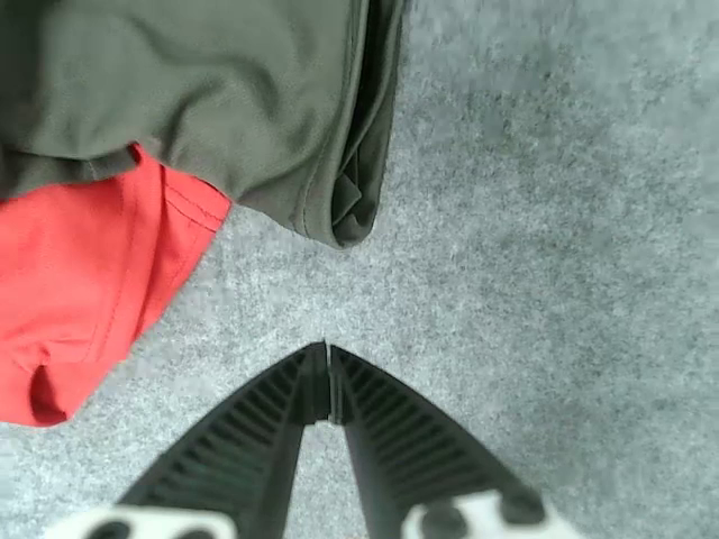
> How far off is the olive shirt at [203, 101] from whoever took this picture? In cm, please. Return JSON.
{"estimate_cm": 20.4}
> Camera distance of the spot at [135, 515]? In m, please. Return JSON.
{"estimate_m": 0.075}
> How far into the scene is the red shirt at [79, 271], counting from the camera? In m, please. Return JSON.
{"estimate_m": 0.207}
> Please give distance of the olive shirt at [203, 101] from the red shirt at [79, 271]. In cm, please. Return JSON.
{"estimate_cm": 8.5}
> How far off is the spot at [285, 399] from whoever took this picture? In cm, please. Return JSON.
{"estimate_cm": 10.9}
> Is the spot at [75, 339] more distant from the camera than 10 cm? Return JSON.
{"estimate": true}
